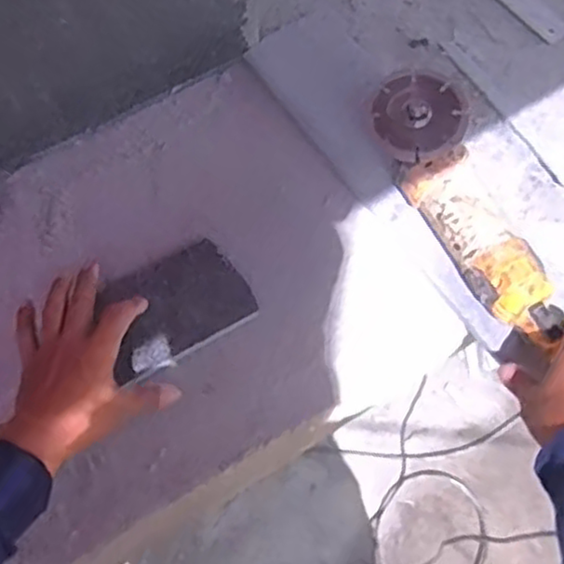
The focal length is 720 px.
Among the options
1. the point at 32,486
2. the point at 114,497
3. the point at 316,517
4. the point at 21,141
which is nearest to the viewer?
the point at 32,486

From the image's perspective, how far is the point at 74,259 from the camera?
0.767m

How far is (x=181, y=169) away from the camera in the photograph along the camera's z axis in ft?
2.665

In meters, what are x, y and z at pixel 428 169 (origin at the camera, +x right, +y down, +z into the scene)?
(0.144, -0.111, 0.706)

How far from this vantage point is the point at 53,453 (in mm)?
564

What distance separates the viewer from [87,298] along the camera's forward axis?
2.183 ft

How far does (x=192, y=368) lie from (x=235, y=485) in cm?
71.3

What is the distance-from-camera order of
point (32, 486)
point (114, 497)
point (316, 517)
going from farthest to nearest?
1. point (316, 517)
2. point (114, 497)
3. point (32, 486)

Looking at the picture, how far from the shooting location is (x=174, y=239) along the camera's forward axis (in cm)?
78.4

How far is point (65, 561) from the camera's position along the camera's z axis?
653mm

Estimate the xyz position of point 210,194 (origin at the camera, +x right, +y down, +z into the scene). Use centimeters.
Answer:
(-8.0, -9.8, 80.6)

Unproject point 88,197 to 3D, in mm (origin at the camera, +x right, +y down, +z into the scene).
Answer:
(-214, -93, 790)

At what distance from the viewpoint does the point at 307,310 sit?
0.746m

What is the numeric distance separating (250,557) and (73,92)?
0.931 meters

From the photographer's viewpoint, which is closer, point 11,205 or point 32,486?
point 32,486

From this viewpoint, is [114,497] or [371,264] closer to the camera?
[114,497]

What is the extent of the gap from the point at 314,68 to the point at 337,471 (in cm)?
83.4

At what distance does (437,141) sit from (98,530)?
488 mm

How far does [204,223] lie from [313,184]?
0.129 meters

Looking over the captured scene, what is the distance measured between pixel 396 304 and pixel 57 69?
3.053 ft

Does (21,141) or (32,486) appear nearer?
(32,486)

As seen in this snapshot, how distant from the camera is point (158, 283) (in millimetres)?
725

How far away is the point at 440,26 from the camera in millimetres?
898
